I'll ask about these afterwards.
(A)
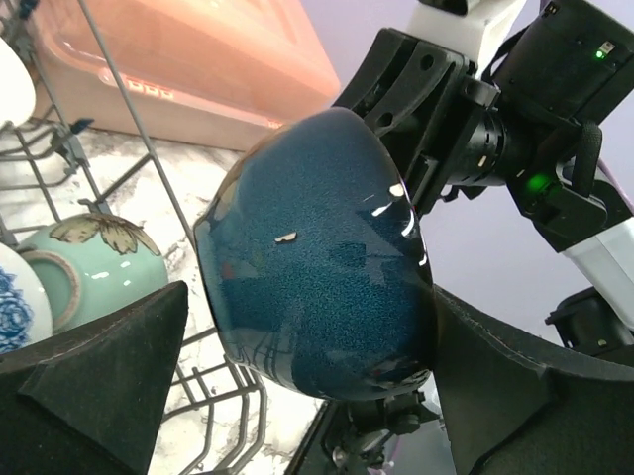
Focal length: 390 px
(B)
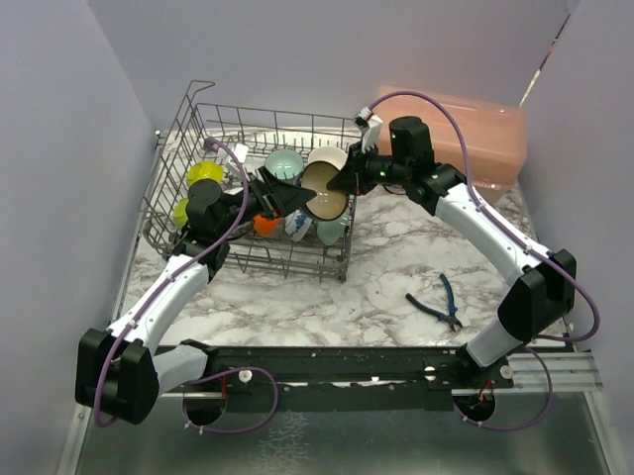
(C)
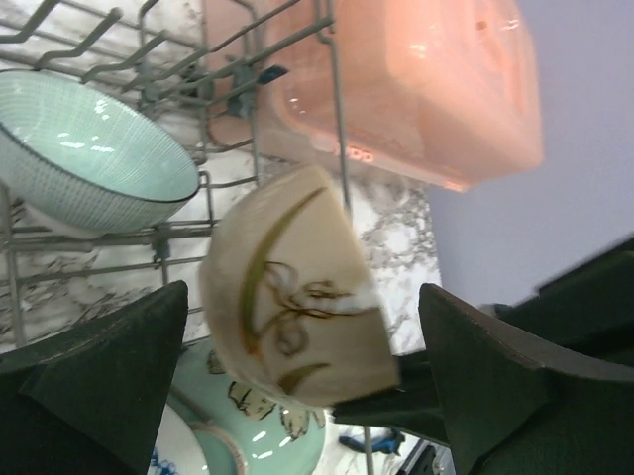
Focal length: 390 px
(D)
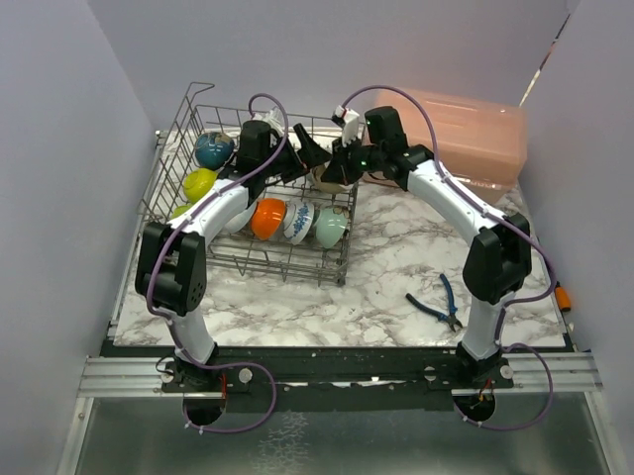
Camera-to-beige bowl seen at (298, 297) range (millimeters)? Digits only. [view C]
138
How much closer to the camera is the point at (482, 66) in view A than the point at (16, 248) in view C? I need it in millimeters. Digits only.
34
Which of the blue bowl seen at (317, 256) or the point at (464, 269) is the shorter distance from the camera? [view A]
blue bowl seen at (317, 256)
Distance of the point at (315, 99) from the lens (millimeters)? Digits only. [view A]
629
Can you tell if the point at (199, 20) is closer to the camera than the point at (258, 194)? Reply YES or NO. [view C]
NO.
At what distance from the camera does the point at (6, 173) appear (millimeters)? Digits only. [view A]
368
